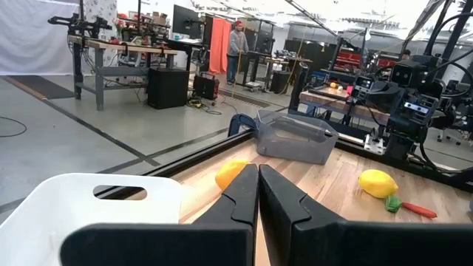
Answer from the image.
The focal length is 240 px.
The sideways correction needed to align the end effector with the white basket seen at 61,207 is 20 cm to the left.
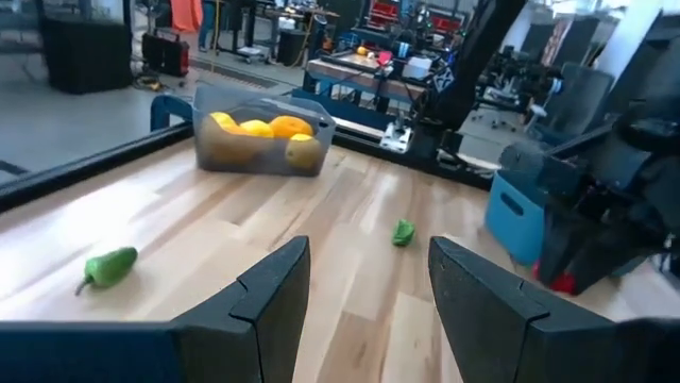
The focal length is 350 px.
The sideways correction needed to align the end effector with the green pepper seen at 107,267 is 19 cm to the left.
